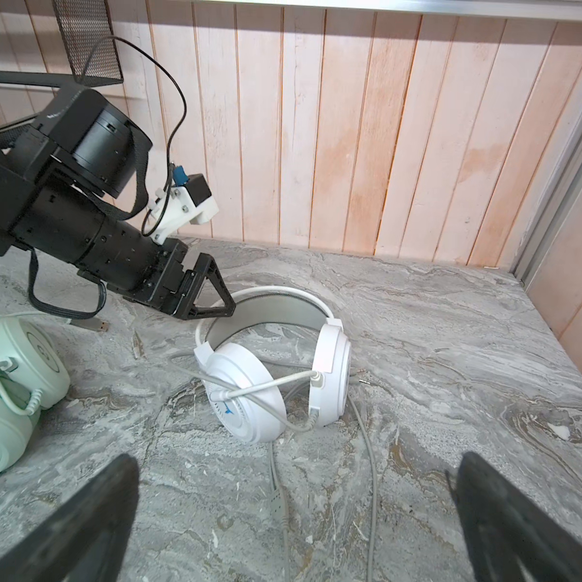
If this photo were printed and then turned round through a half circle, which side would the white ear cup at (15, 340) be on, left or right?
Right
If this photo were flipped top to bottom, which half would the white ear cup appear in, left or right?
Left
